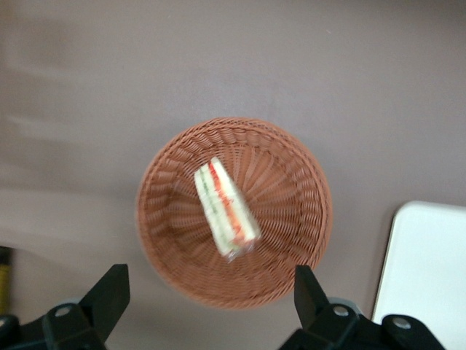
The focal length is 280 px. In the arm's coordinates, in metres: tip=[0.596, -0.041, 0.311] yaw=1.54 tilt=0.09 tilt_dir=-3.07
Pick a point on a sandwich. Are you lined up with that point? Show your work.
Sandwich: pixel (226, 207)
Going straight down, the gripper lands at: (226, 206)
Offset right in the image: about -0.001 m
Offset up in the image: about -0.002 m
Image right, in the arm's axes = (cos(yaw), sin(yaw)) = (cos(1.54), sin(1.54)) = (0.031, 1.000)
Image up, in the arm's axes = (-sin(yaw), cos(yaw)) = (-1.000, 0.031)
Move = offset right * image right + offset up * image up = -0.001 * (0.031, 1.000) + (-0.002) * (-1.000, 0.031) = (0.002, -0.001) m
New position = tip + move = (0.596, -0.041) + (0.002, -0.001) = (0.598, -0.042) m
Length of the move = sqrt(0.002^2 + (-0.001)^2) = 0.002 m
Lined up (within 0.02 m)? 0.002 < 0.02, so yes
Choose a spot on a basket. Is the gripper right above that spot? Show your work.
Basket: pixel (175, 240)
Going straight down, the gripper lands at: (226, 206)
Offset right in the image: about -0.090 m
Offset up in the image: about -0.072 m
Image right, in the arm's axes = (cos(yaw), sin(yaw)) = (cos(1.54), sin(1.54)) = (0.031, 1.000)
Image up, in the arm's axes = (-sin(yaw), cos(yaw)) = (-1.000, 0.031)
Move = offset right * image right + offset up * image up = -0.090 * (0.031, 1.000) + (-0.072) * (-1.000, 0.031) = (0.069, -0.092) m
New position = tip + move = (0.596, -0.041) + (0.069, -0.092) = (0.665, -0.133) m
Length of the move = sqrt(0.069^2 + (-0.092)^2) = 0.115 m
Lined up (within 0.02 m)? 0.115 >= 0.02, so no
